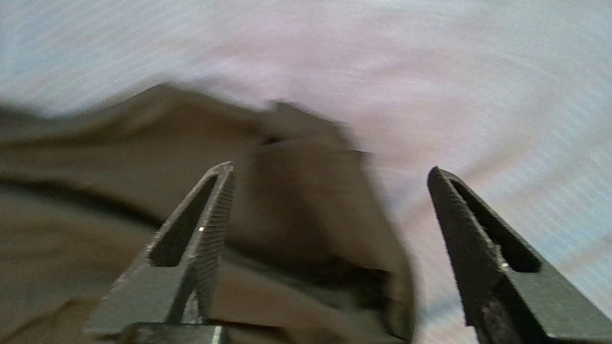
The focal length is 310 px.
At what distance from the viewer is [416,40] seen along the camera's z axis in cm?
22.3

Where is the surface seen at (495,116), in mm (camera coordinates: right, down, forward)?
(140, -43, 229)

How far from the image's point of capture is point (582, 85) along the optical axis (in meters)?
0.224

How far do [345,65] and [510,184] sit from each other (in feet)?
0.513

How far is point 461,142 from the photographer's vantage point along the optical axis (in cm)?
23.4

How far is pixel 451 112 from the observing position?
23.1 cm

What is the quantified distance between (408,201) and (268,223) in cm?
10.9

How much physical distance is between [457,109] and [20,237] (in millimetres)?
348

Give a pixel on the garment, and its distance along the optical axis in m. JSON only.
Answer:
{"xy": [306, 191], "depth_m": 0.222}

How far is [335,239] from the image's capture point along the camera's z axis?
0.730 ft

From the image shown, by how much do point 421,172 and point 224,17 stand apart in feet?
0.619

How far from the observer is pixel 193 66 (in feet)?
0.757

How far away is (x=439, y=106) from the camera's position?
23.1 centimetres

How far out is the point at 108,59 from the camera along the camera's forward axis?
0.760 feet

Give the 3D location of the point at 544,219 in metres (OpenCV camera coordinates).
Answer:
(0.183, 0.035, 0.238)
